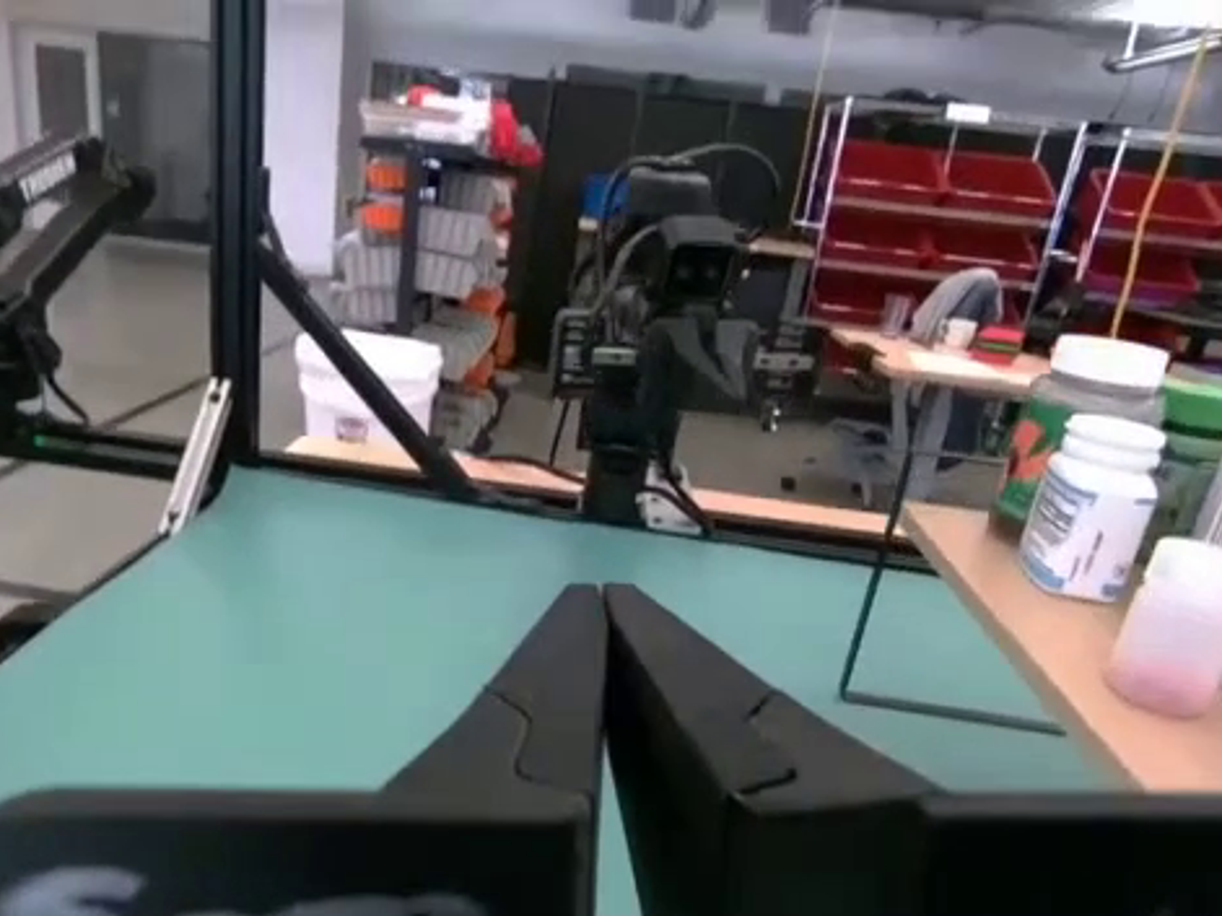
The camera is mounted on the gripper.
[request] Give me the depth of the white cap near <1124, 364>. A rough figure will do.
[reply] Looks like 42 centimetres.
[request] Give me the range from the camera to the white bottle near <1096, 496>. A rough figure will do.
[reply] It's 39 centimetres away.
